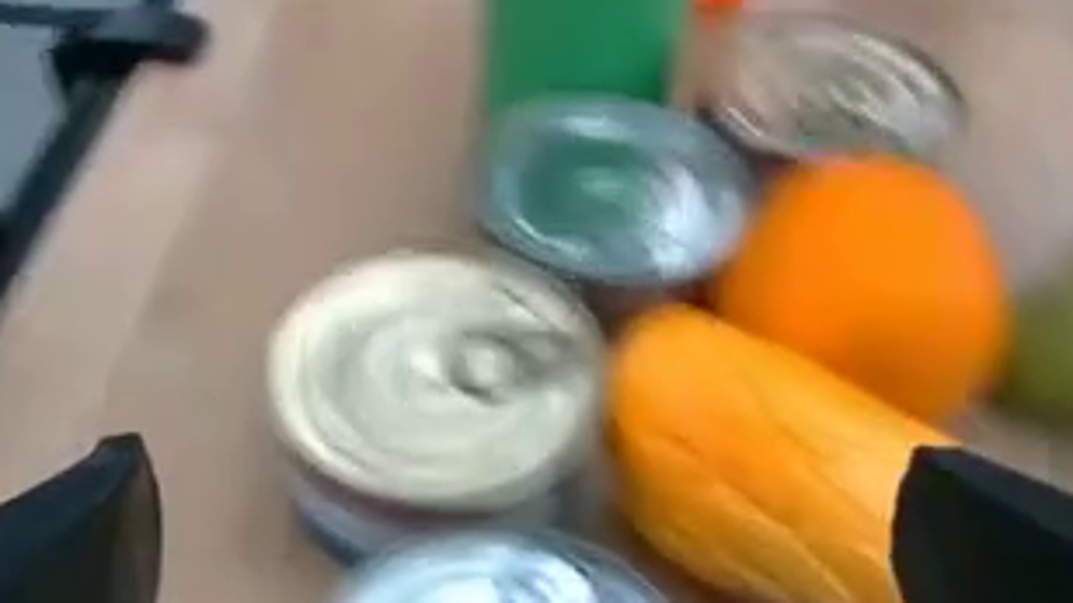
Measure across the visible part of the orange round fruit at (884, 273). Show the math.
Physical size ≈ 6.9 cm
Edges: (762, 209), (1006, 337)
Size in the image = √((1006 - 762)² + (337 - 209)²) = 276 px
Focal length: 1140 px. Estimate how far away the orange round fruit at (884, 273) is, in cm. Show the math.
Depth = focal length · physical size / size in the image = 1140 · 6.9 / 276 = 28.5 cm
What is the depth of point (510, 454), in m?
0.266
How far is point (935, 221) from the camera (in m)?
0.288
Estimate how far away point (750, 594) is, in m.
0.259
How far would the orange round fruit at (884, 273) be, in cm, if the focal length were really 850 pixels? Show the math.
Depth = focal length · physical size / size in the image = 850 · 6.9 / 276 = 21.2 cm
